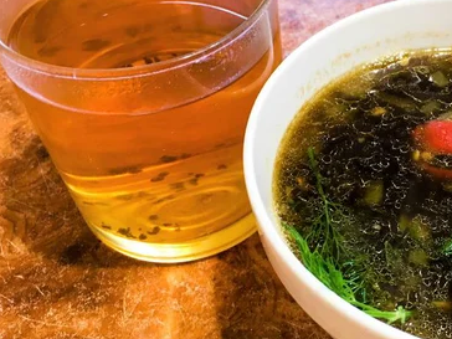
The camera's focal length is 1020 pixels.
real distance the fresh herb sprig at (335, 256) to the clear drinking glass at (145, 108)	6.8 cm.
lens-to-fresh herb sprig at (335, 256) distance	28.3 cm.
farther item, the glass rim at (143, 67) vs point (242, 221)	Point (242, 221).
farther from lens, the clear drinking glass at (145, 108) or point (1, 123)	Point (1, 123).
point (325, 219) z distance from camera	29.2 cm.
